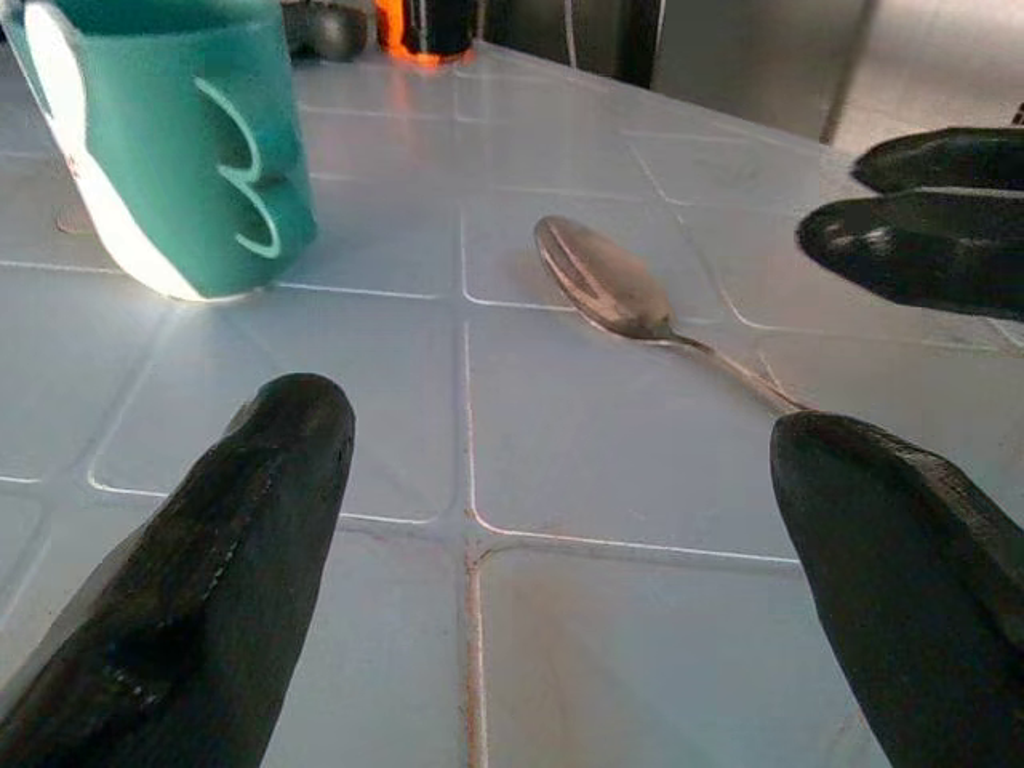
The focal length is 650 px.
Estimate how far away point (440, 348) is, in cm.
23.1
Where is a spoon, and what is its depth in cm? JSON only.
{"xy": [624, 296], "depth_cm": 23.6}
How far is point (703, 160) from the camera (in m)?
0.379
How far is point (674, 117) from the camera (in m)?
0.439
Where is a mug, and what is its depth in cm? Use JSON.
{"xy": [178, 146], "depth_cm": 19.3}
